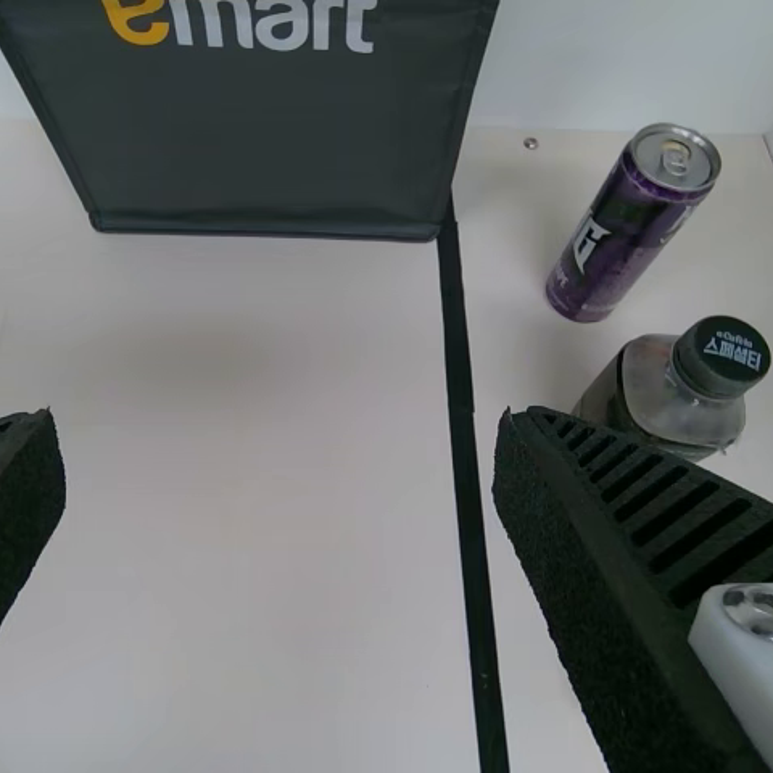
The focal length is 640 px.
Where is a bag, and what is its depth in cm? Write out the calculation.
Position in the image: (224, 116)
Opposite edges: (41, 119), (464, 119)
Span in the image = 464 - 41 = 423 px
Actual span ≈ 28.7 cm
Distance from the camera = focal length · actual span / span in the image = 640 · 28.7 / 423 = 43.4 cm
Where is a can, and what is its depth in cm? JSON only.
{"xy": [665, 173], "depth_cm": 37.6}
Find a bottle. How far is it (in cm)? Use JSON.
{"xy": [672, 390], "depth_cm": 32.6}
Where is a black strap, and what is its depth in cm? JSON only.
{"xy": [450, 272], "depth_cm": 52.2}
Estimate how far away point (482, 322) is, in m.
0.50
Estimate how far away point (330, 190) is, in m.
0.48
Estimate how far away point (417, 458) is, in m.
0.45
